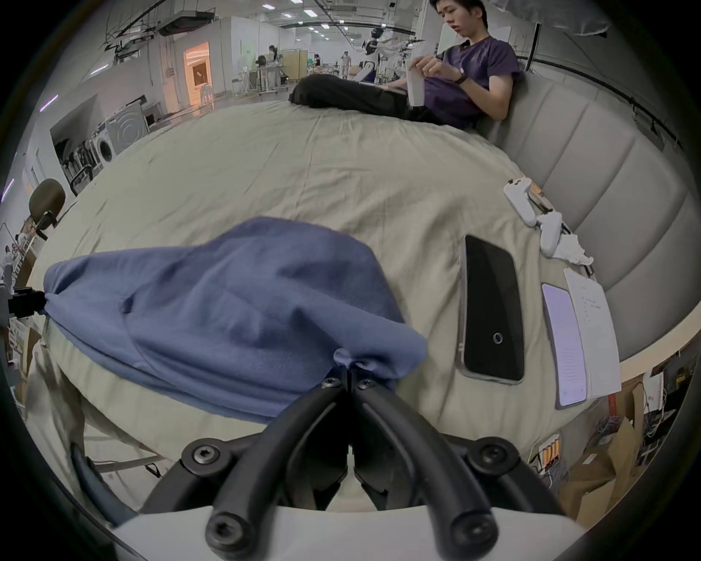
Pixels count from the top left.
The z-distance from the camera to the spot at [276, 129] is 0.35 metres.
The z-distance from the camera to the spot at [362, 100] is 0.51 metres.
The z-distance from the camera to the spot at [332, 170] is 0.26 metres.
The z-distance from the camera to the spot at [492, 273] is 0.19 metres.
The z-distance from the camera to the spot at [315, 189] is 0.23 metres.
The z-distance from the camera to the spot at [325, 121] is 0.39 metres.
